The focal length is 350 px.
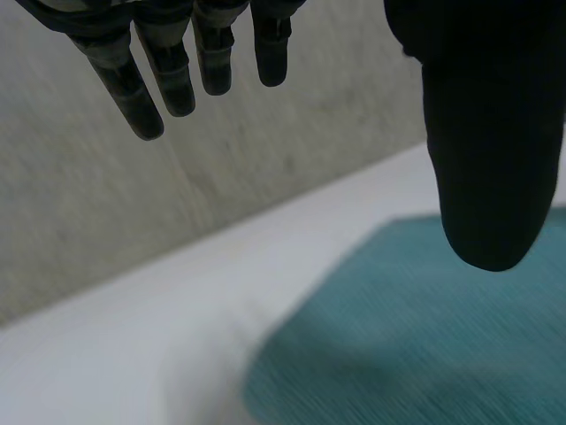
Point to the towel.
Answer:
[416,336]

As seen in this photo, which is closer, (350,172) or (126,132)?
(126,132)

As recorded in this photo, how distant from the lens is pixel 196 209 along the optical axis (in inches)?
25.17

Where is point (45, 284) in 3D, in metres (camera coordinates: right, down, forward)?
(-0.381, 0.111, 0.550)

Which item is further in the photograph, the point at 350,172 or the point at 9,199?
the point at 350,172

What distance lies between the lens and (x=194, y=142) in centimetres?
62.1

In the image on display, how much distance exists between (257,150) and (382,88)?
0.336 metres

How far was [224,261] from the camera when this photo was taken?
1.738ft

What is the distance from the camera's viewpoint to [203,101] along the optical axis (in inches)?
24.32

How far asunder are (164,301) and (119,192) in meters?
0.223

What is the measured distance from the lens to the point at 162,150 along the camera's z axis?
1.964ft

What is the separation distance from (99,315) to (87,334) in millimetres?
44

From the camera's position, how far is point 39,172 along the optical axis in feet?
1.726

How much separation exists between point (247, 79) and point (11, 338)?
55.7cm

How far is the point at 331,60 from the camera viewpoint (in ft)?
2.353

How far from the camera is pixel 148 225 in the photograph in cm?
60.6

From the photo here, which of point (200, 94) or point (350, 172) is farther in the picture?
point (350, 172)

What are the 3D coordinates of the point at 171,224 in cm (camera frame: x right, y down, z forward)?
(-20.2, 1.6, 62.3)
